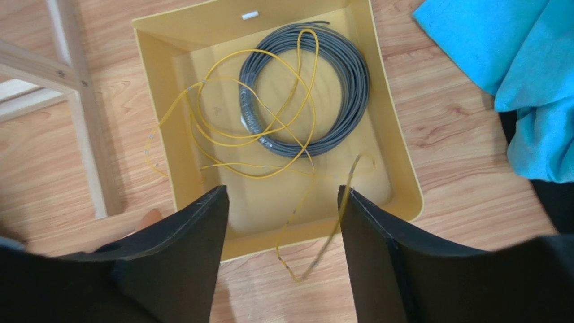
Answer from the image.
**What's the 3D distance the spot at [415, 267] to the spot at [37, 151]?
[A] 23.3 cm [B] 37.5 cm**
B

**Could you check which is nearer to the camera, the spot at [39, 217] or the spot at [415, 267]?
[A] the spot at [39, 217] [B] the spot at [415, 267]**
B

**How far away from the viewer does the spot at [67, 114] sit?
[A] 62.2 cm [B] 6.9 cm [C] 14.4 cm [D] 29.9 cm**
D

